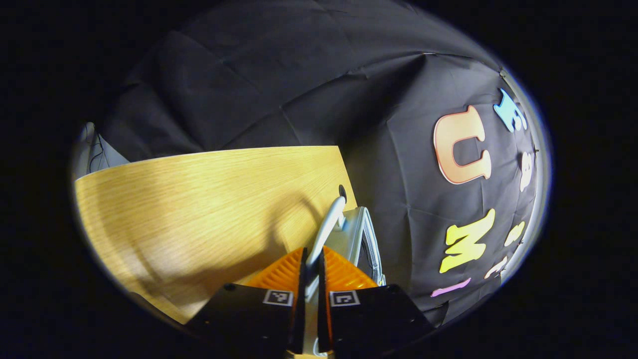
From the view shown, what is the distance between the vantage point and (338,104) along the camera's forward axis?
1.550 ft

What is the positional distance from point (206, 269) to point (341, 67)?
595 millimetres

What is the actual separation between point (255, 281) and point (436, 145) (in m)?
0.58

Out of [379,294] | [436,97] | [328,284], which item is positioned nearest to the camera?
[379,294]

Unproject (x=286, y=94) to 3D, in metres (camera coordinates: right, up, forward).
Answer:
(-0.104, 0.337, 0.460)

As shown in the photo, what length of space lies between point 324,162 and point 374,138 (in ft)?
0.78

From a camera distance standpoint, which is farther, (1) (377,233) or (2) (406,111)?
(1) (377,233)

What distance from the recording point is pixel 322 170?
310mm

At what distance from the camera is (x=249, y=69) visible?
34.2 centimetres

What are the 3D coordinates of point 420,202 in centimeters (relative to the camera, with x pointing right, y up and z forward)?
(34.8, -7.6, 45.6)

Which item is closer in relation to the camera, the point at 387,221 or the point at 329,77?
the point at 329,77

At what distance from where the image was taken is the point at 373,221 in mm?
532

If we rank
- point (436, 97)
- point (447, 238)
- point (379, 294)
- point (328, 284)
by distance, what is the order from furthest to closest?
point (447, 238) → point (436, 97) → point (328, 284) → point (379, 294)

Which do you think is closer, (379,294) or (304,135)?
(379,294)

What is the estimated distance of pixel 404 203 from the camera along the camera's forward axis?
476mm

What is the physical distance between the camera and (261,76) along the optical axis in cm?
37.7

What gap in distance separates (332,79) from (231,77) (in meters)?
0.34

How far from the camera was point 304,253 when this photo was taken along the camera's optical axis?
125 millimetres

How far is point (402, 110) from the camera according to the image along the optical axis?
40.8 centimetres

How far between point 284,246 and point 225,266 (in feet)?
0.23

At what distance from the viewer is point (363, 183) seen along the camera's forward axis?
517 mm

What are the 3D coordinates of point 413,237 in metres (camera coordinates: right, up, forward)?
(0.357, -0.230, 0.482)

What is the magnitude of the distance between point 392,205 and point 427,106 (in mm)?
402
